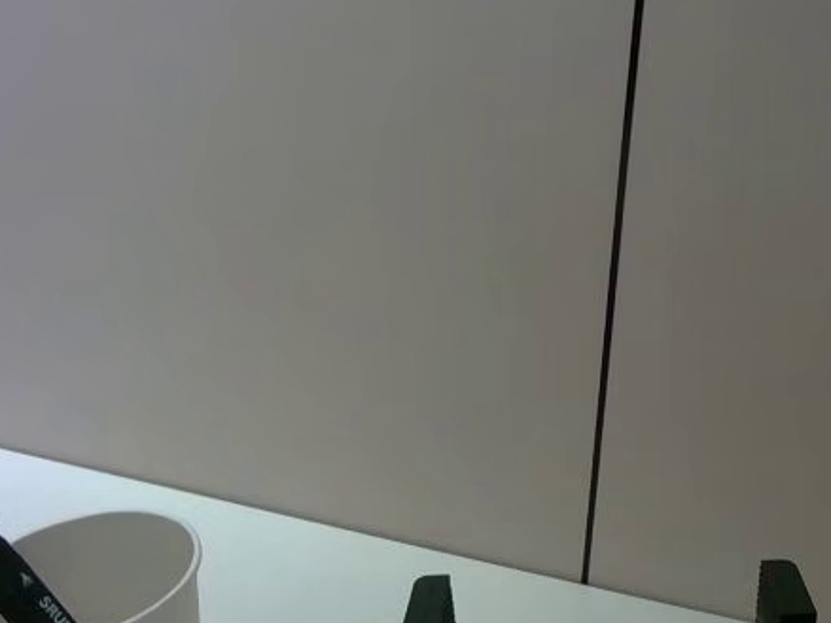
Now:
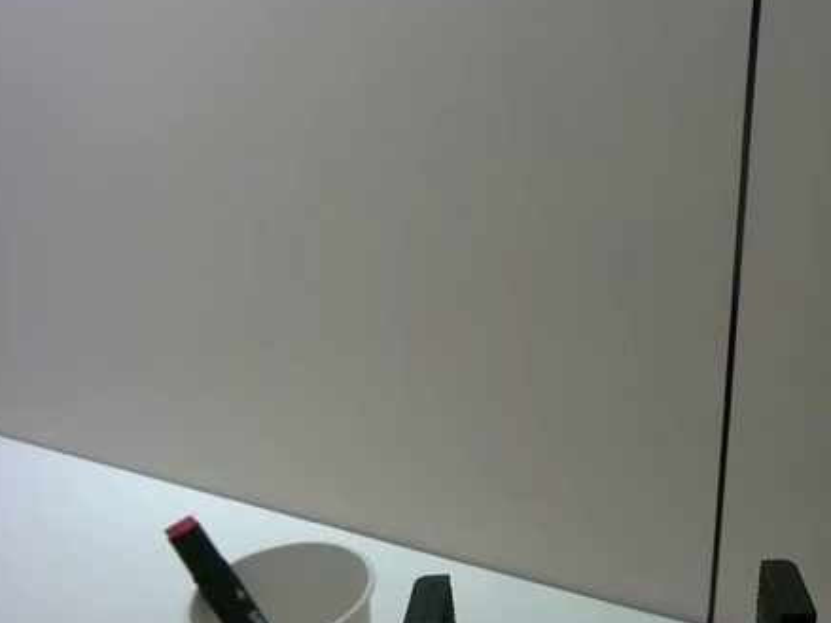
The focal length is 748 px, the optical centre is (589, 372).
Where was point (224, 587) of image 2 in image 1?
[4, 573]
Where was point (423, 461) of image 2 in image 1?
[266, 412]
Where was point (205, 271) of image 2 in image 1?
out of view
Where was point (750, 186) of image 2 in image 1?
[635, 112]
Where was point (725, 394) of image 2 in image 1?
[603, 340]
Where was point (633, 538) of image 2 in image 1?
[503, 493]
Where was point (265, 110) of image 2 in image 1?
out of view
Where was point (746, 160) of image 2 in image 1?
[631, 82]
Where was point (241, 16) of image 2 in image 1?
out of view
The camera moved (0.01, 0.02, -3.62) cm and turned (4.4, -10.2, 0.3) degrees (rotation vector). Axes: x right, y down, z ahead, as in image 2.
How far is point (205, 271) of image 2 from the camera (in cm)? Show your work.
Match in image 1: out of view, so can't triangulate
Depth ≈ 58.9 cm
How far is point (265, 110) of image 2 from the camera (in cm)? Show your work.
Match in image 1: out of view, so can't triangulate
Depth ≈ 51.1 cm
